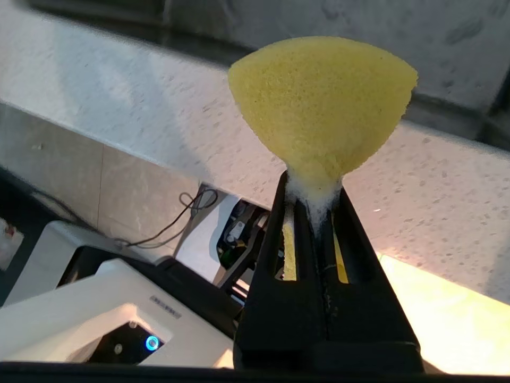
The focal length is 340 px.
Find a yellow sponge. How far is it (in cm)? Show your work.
Location: (321, 88)
Opposite edges: (263, 144), (373, 47)
Apparent size = sqrt((373 - 263)**2 + (144 - 47)**2) = 147 px
Physical size ~ 4.2 cm
Depth = focal length * physical size / apparent size = 340 * 4.2 / 147 = 9.7 cm
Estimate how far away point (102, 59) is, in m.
0.314
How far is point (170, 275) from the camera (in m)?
0.477
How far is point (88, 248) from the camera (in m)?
0.422
